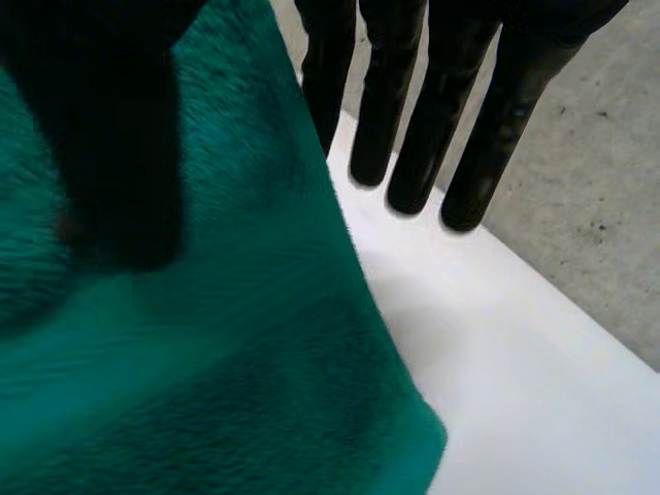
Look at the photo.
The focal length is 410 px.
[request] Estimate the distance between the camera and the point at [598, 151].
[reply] It's 16.6 inches away.
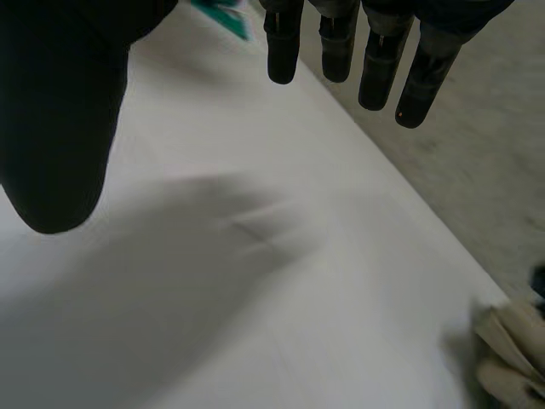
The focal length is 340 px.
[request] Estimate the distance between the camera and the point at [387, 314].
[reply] It's 10.8 inches away.
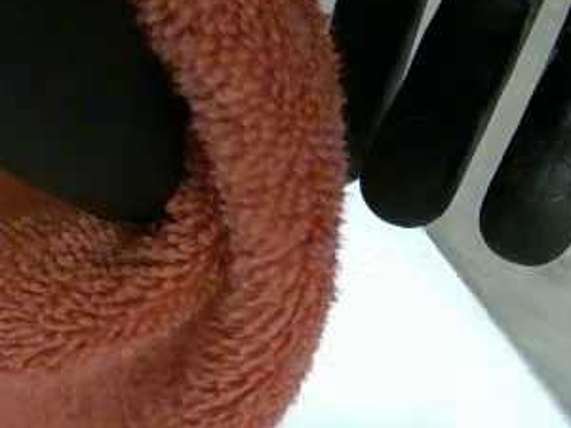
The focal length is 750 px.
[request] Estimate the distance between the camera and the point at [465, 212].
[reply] It's 26.1 inches away.
